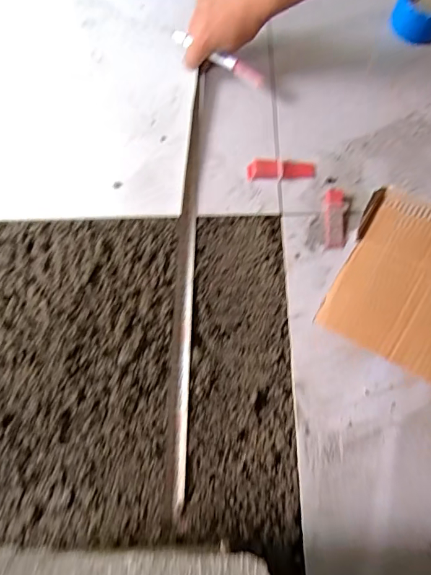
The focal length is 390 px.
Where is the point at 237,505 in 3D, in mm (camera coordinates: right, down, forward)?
(24, 238, 429)

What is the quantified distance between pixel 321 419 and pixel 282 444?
5.3 centimetres

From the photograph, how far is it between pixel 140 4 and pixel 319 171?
1.287 ft

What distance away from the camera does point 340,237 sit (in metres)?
0.504

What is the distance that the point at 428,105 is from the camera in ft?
1.841

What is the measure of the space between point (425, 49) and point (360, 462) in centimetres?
60.8

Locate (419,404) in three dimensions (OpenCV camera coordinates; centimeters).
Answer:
(23.5, 13.5, 45.3)

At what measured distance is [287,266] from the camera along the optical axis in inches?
19.61

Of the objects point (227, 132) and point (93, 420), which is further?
point (227, 132)

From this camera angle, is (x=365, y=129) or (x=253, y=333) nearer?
(x=253, y=333)

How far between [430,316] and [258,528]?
0.299m

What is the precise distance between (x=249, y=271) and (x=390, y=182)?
0.225 metres

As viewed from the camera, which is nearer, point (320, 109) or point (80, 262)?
point (80, 262)

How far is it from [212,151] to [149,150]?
8.5 cm

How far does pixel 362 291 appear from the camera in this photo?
0.468m

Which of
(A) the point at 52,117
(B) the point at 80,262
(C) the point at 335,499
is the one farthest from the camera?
(A) the point at 52,117

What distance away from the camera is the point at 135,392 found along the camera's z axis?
45.5cm

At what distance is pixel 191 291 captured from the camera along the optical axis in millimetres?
488

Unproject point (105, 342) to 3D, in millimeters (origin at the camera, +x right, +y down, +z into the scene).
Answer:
(-133, 67, 475)

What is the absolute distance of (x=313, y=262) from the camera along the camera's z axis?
0.499m

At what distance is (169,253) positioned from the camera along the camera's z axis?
1.645 feet

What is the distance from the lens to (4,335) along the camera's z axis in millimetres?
478

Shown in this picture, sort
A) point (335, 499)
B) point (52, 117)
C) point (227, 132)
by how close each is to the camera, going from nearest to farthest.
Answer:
point (335, 499) < point (227, 132) < point (52, 117)
